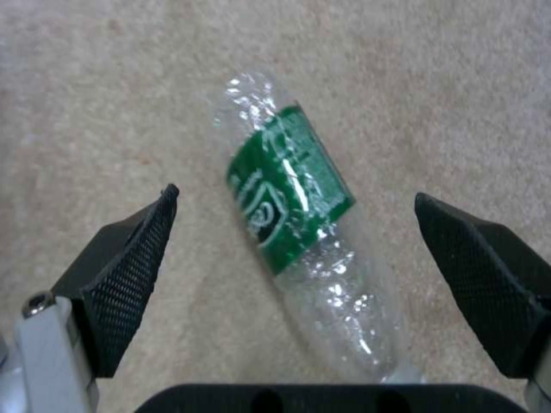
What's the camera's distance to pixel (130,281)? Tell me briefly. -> Maybe 8.5 centimeters.
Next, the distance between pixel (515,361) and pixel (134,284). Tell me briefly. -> I get 11.0 centimeters.
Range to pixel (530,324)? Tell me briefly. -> Estimated at 7.0 centimeters.
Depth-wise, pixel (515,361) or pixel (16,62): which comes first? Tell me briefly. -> Pretty sure it's pixel (515,361).
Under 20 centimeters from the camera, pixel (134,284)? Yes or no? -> yes
